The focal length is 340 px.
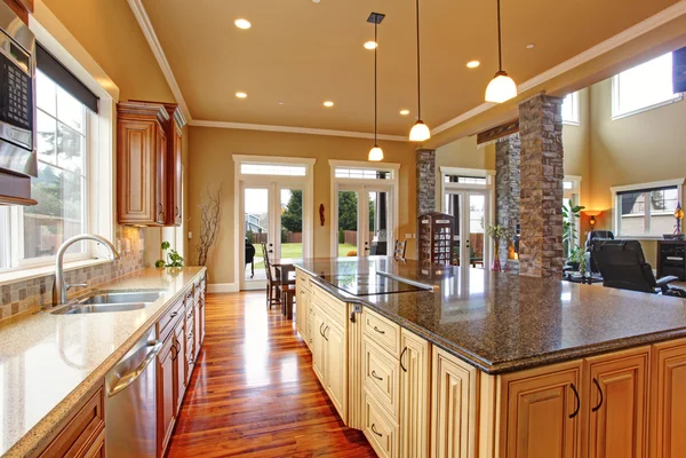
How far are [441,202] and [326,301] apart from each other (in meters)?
6.39

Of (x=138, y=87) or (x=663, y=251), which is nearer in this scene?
(x=138, y=87)

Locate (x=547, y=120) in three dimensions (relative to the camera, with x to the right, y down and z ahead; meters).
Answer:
(2.75, -1.46, 4.64)

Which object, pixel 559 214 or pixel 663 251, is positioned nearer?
pixel 559 214

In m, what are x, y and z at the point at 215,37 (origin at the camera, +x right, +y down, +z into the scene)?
(-1.40, -2.10, 3.77)

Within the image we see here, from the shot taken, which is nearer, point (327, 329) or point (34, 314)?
point (34, 314)

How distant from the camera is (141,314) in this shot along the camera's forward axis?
163 centimetres

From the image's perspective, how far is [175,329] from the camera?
7.01 ft

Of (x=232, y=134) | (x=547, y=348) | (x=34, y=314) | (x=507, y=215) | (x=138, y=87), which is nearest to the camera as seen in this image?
(x=547, y=348)

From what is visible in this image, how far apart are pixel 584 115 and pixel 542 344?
11.5 m

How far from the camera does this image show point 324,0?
10.4ft

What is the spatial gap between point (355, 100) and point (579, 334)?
16.7 feet

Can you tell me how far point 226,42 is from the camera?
12.8ft

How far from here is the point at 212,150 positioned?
6645 millimetres

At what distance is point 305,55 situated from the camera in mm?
4219

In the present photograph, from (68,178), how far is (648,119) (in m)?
11.7

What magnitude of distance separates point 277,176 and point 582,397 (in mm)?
6404

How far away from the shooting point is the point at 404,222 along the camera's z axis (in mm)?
7781

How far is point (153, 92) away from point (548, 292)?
4.42 meters

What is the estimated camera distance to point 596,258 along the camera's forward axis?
471 centimetres

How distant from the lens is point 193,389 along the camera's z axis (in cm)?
274

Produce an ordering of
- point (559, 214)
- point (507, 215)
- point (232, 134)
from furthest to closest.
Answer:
point (507, 215), point (232, 134), point (559, 214)

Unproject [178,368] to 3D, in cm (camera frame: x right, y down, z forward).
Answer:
(-106, 89, 221)
